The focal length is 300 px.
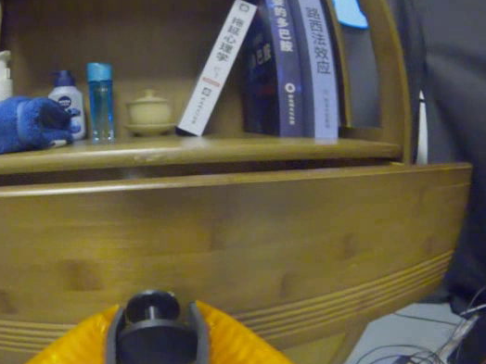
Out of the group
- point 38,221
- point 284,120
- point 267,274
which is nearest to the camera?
point 38,221

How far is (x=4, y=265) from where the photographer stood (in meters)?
0.105

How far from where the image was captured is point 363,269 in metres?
0.179

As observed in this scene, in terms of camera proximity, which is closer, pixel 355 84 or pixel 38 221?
pixel 38 221

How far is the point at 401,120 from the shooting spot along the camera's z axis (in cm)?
29.0

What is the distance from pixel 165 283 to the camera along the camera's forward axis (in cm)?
13.4

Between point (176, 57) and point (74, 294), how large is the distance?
540mm

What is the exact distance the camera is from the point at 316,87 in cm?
35.9

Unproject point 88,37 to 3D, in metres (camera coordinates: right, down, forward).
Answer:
(-0.272, -0.328, 0.466)

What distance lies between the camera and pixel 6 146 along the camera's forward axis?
218 millimetres

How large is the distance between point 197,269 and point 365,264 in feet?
0.360

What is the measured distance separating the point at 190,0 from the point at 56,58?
0.307 m

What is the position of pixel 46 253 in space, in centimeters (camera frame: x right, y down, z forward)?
(-8.6, 3.7, 11.2)

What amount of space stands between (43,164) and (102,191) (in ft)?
0.352

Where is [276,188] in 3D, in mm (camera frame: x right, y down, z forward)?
(17, 3, 146)

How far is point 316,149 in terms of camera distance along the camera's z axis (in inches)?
10.19

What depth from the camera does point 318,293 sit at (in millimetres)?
169

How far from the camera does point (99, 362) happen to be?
0.077m

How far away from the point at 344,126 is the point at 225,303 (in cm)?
31.8

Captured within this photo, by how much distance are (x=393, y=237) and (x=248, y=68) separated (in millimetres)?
408

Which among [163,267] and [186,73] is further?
[186,73]

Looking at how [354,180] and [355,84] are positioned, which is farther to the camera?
[355,84]

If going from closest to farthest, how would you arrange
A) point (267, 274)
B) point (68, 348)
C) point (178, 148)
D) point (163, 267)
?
1. point (68, 348)
2. point (163, 267)
3. point (267, 274)
4. point (178, 148)
